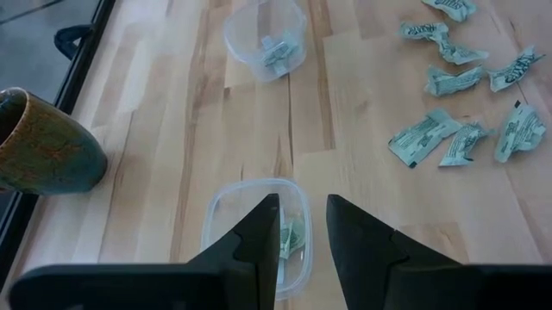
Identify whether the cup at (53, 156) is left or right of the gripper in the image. Confirmed: left.
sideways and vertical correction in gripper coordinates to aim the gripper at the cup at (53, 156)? The gripper should go 9.5 in to the left and 1.5 in down.
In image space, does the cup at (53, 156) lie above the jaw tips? Yes.
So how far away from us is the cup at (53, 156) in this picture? I'd say 11.1 in.
